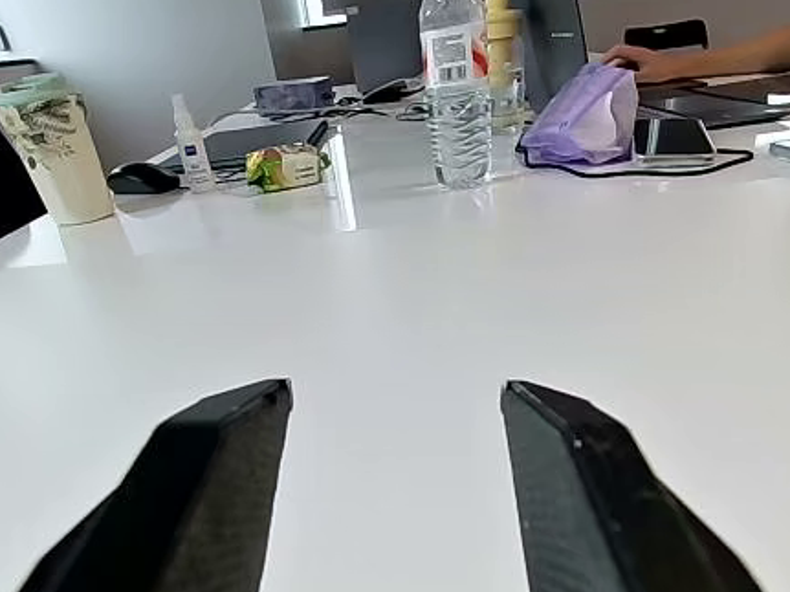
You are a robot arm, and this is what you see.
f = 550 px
Counting pixel columns from the left edge, does the green packet at pixel (x=285, y=167) sit in a lower-numbered column than the purple pouch?
=> yes
For someone facing the camera, would it be right to tell them the plastic bottle at pixel (x=451, y=10) is on their left compared to the purple pouch?
=> no
Listing the green packet at pixel (x=285, y=167) and the plastic bottle at pixel (x=451, y=10) by position from left to right, someone accidentally reversed the order. Which ended up last, the plastic bottle at pixel (x=451, y=10) or the green packet at pixel (x=285, y=167)?
=> the green packet
